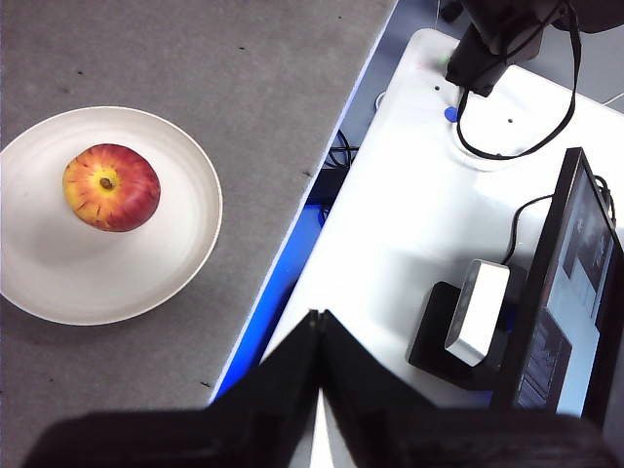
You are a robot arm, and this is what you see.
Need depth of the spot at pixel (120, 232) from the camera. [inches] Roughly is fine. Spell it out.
Sixteen inches
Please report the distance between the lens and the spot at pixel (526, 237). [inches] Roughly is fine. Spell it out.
Eighteen inches
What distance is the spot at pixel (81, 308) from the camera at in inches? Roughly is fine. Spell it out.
Fourteen inches
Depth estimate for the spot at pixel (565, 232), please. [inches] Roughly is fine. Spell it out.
Thirteen inches
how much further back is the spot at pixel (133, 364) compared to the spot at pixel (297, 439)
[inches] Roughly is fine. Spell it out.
Eleven inches
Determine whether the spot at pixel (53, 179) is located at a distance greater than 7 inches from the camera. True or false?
True
